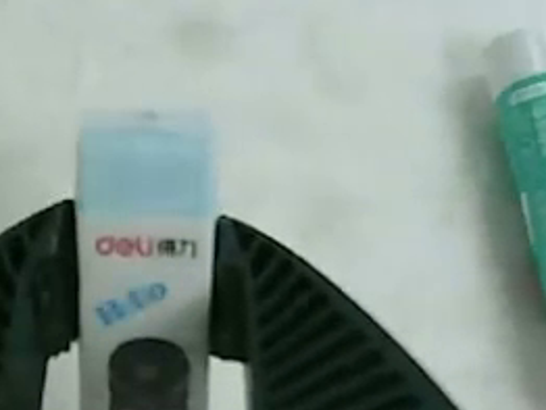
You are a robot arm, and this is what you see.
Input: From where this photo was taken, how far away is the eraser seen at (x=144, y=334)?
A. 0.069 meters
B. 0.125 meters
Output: B
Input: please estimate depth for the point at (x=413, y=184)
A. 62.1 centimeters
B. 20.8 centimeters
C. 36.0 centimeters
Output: B
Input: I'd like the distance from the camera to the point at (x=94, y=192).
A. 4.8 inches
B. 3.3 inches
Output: A
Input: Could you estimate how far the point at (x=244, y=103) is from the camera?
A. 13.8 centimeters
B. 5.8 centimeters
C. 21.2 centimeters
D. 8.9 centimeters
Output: C
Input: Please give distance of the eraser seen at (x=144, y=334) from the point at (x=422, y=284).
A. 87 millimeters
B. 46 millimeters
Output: A
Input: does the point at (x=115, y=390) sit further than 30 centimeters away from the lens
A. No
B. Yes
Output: A
